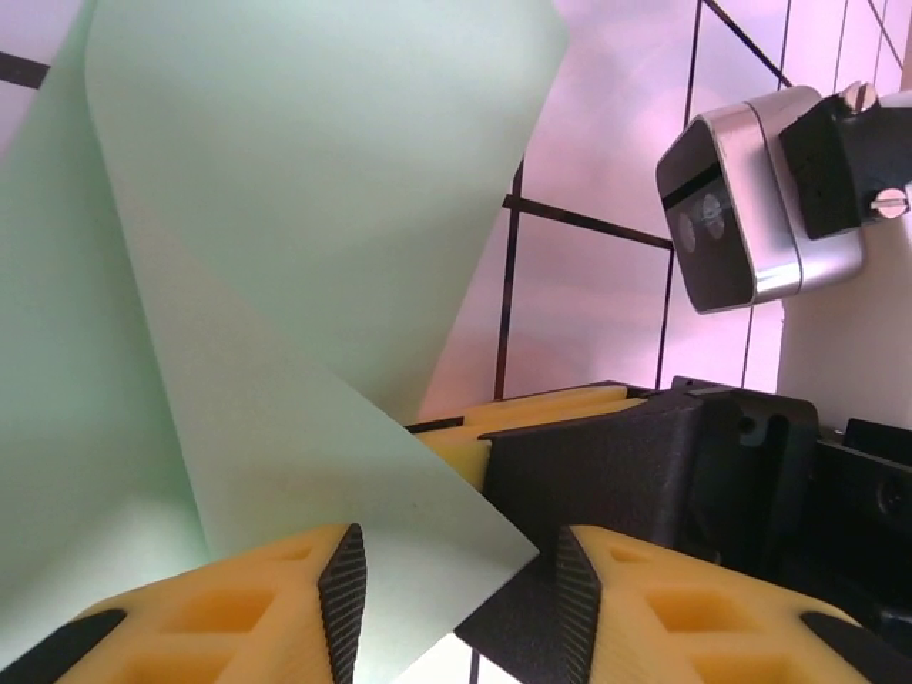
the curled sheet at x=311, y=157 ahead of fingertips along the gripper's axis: 2.1 in
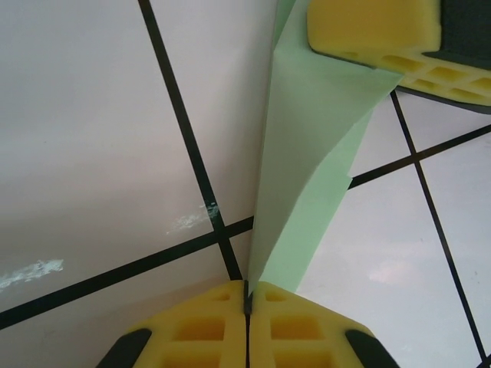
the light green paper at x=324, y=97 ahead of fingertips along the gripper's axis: 1.1 in
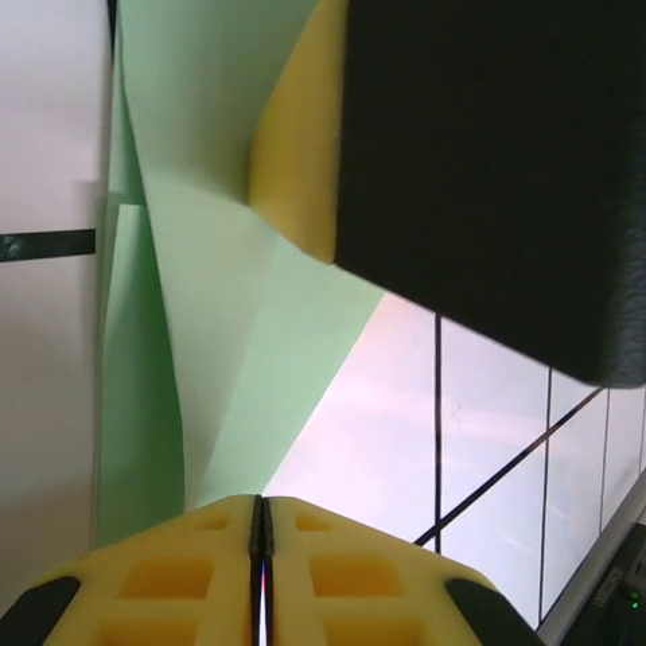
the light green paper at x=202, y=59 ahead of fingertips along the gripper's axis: 1.5 in
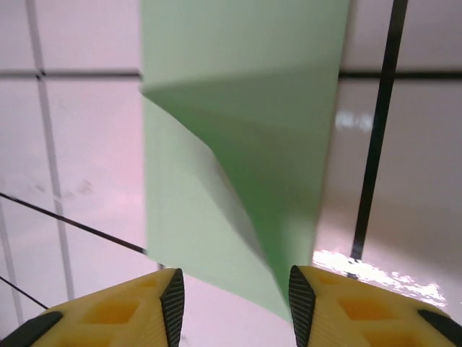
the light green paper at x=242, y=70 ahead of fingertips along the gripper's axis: 2.1 in
